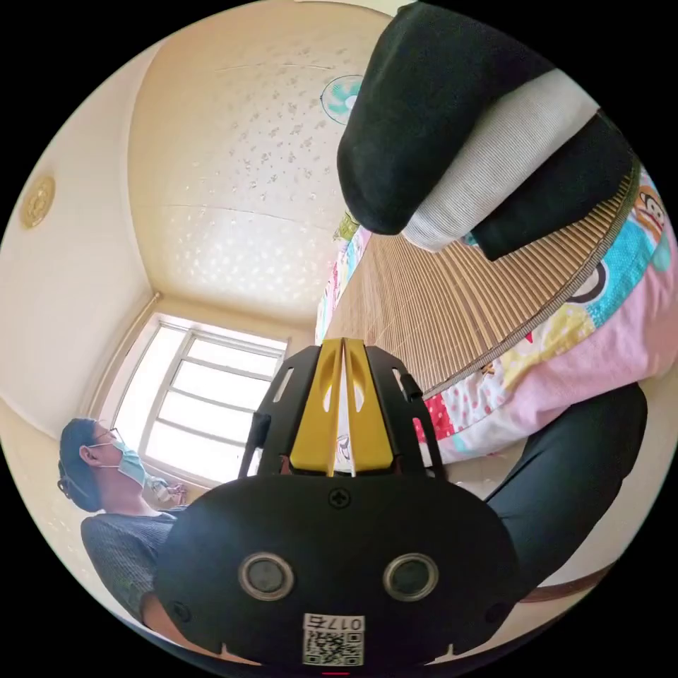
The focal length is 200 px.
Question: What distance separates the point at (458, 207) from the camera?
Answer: The camera is 0.4 feet from the point at (458, 207).

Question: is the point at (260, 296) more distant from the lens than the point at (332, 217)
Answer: Yep.

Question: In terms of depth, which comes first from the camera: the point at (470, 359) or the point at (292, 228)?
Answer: The point at (470, 359) is closer to the camera.

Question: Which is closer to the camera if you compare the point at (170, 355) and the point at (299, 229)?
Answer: The point at (299, 229) is in front.

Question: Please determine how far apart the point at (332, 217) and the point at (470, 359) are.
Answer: Best guess: 5.2 feet.

